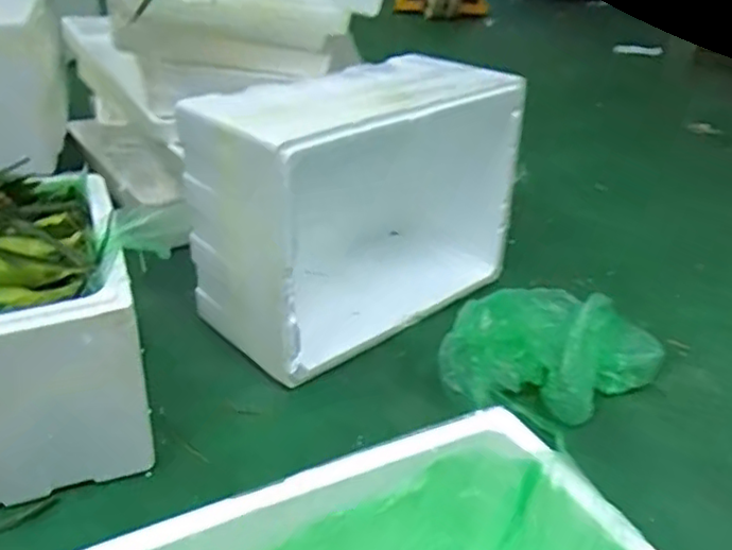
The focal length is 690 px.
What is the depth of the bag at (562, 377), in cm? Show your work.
Endpoints: (465, 302), (641, 387)
Real size ≈ 33.7 cm
Apparent size = √((641 − 465)² + (387 − 302)²) = 195 px
Depth = focal length × real size / apparent size = 690 × 33.7 / 195 = 119.2 cm
